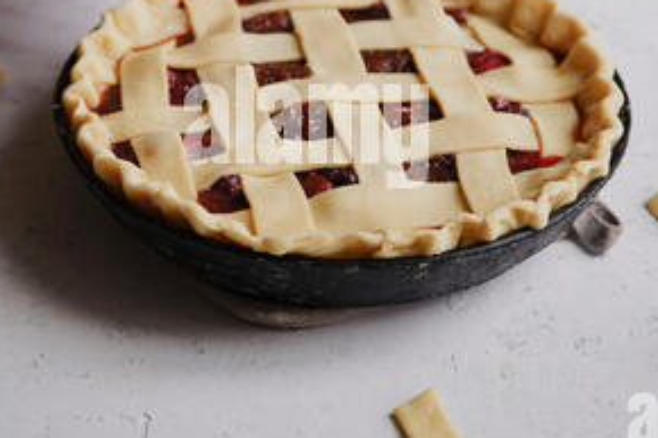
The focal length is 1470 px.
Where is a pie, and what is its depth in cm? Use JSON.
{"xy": [343, 103], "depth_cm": 65.5}
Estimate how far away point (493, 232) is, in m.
0.579
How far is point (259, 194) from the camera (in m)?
0.608
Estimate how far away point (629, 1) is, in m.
0.822
